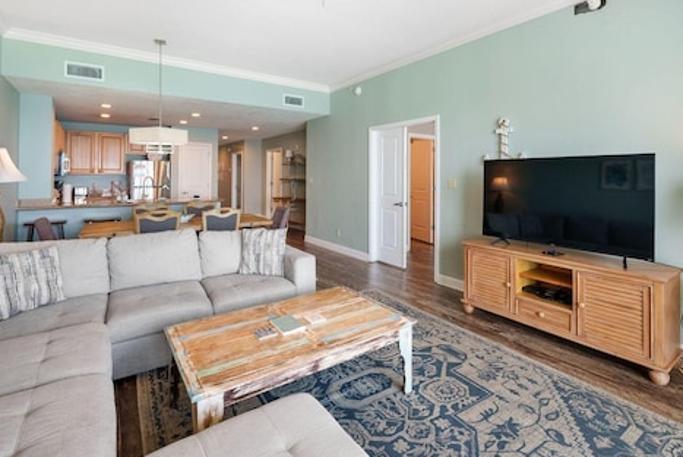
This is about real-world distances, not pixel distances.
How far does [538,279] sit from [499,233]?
53 centimetres

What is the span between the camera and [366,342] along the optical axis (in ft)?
6.42

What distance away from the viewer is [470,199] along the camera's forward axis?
3.97 metres

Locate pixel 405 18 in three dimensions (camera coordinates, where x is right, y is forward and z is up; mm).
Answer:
(638, 3381, 2068)

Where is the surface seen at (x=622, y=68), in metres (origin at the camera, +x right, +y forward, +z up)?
(2.22, 2.69, 1.27)

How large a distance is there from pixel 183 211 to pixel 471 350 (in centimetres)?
456

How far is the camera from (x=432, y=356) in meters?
2.62

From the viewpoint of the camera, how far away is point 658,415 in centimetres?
200

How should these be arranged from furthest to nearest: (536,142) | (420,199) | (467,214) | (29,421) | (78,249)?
(420,199) > (467,214) > (536,142) > (78,249) > (29,421)

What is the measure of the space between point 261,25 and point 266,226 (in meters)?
2.33

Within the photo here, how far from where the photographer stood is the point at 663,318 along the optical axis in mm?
2246

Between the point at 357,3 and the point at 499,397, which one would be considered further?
the point at 357,3

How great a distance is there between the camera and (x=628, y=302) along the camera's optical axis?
239cm

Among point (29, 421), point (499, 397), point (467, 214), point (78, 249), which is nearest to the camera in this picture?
point (29, 421)

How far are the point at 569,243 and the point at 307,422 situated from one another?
258 cm

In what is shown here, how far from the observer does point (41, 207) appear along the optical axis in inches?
172

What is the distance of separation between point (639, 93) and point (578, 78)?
49 cm

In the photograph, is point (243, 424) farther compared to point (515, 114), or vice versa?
point (515, 114)

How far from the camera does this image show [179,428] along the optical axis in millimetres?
1921

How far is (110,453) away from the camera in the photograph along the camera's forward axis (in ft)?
4.02

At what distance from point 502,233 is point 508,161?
0.68 m

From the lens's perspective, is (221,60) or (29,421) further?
(221,60)

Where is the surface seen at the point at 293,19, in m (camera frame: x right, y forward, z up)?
(-0.47, 3.43, 2.07)
